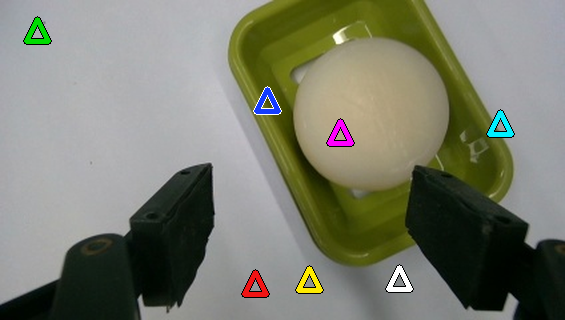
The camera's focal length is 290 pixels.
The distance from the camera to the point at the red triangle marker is 162 millimetres.
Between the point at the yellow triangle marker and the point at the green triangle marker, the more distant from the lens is the point at the green triangle marker.
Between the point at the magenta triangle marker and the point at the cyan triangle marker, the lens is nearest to the point at the magenta triangle marker.
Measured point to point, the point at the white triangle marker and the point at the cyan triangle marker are 100 millimetres apart.
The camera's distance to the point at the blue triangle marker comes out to 138 millimetres.
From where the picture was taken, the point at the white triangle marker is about 155 millimetres away.
